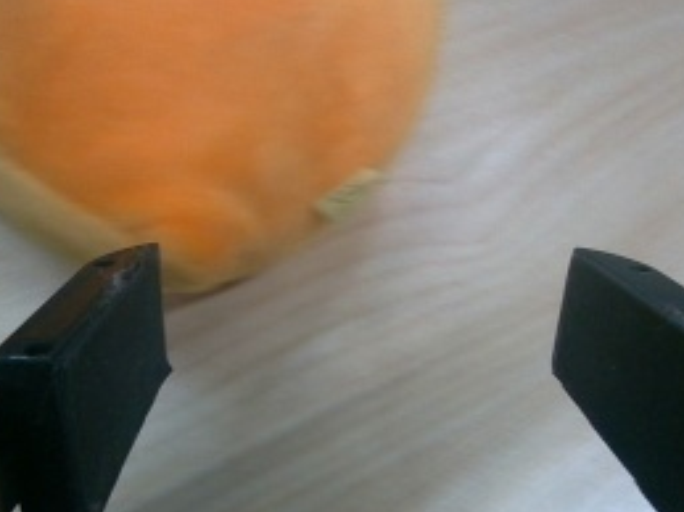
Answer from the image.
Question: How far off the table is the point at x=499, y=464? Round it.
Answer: roughly 0.00 m

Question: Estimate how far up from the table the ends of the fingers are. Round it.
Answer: roughly 0.07 m

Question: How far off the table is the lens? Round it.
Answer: roughly 0.17 m

